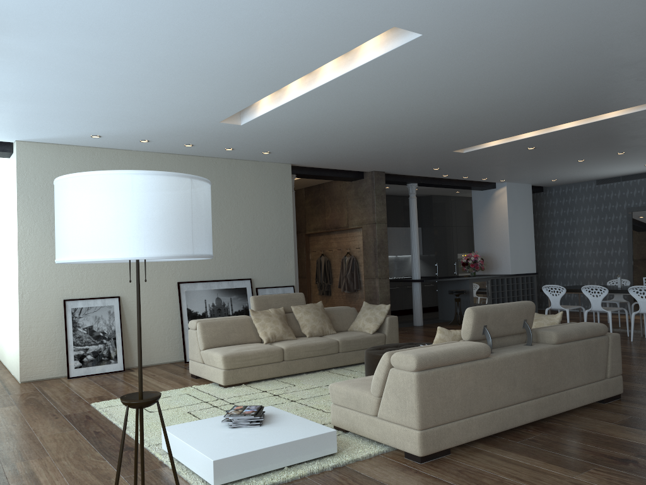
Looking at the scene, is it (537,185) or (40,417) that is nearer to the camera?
(40,417)

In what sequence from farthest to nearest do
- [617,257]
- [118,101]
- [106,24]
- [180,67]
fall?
[617,257]
[118,101]
[180,67]
[106,24]

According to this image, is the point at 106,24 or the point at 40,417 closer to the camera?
the point at 106,24

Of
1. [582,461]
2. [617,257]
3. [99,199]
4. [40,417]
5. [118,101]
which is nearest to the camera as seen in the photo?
[99,199]

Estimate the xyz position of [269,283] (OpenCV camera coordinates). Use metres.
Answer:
(-0.85, 0.66, 8.91)

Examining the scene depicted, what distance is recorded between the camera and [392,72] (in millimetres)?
4988

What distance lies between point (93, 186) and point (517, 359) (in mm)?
3263

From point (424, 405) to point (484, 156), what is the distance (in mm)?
6516

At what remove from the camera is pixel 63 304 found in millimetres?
7171

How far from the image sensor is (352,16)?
12.6 ft

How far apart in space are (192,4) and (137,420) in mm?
2530

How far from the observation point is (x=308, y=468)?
355 centimetres

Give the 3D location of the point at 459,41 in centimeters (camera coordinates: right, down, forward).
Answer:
(106, -156, 434)

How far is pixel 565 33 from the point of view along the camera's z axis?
4.27m

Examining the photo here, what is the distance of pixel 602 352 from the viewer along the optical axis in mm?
4886

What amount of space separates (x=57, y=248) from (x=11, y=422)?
11.5 ft

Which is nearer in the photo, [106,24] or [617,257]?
[106,24]

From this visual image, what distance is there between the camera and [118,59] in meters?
4.44

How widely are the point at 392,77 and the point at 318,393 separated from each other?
10.3ft

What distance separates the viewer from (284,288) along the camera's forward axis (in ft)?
29.6

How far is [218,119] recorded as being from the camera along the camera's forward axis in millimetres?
6355

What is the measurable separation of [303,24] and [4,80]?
2.76 metres

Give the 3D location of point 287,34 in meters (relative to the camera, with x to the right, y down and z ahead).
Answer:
(-0.26, -1.52, 4.09)
